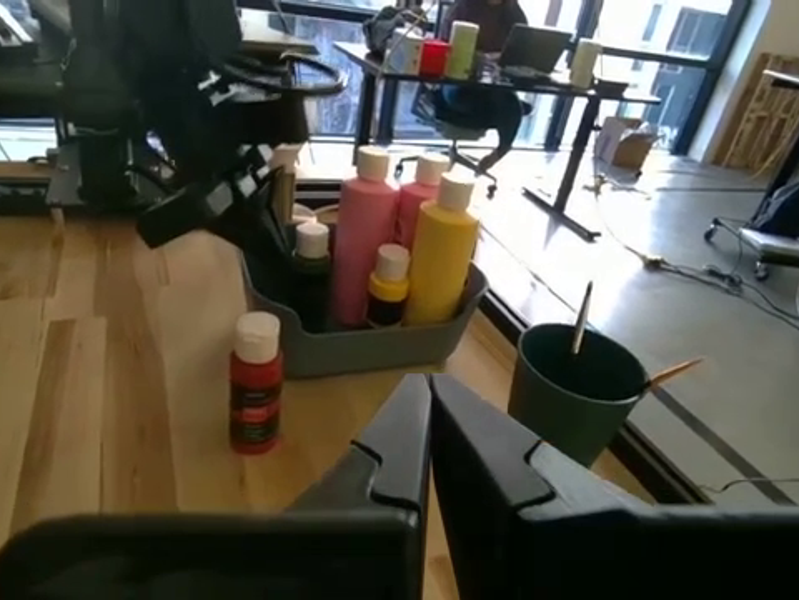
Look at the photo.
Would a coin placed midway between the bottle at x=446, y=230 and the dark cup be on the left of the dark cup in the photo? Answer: Yes.
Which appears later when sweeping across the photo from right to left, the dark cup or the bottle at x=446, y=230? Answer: The bottle.
